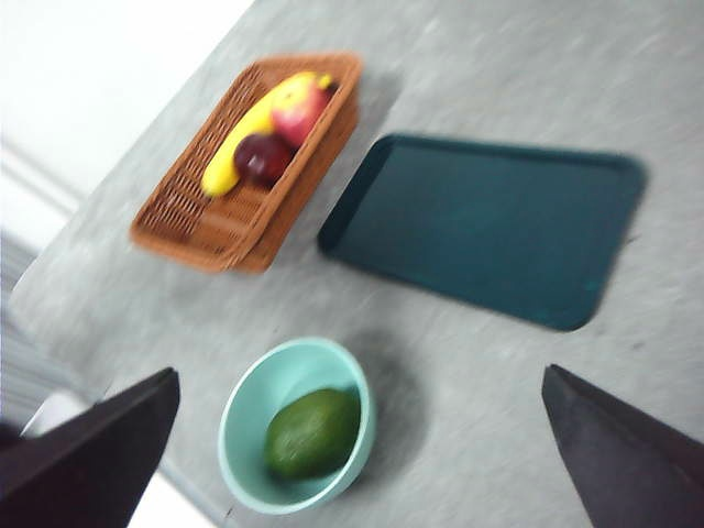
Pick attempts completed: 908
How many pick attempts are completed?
908 pick attempts

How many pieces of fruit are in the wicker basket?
There are three pieces of fruit in the basket.

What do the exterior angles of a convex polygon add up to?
They add up to 360 degrees, taking one at each vertex.

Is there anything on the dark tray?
No, it's empty.

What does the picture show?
A gripper is over a grey surface with a wicker basket of fruit, a dark tray, and a light teal bowl holding a dark green avocado-like item.

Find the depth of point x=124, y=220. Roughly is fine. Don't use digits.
six hundred eighty-nine millimetres

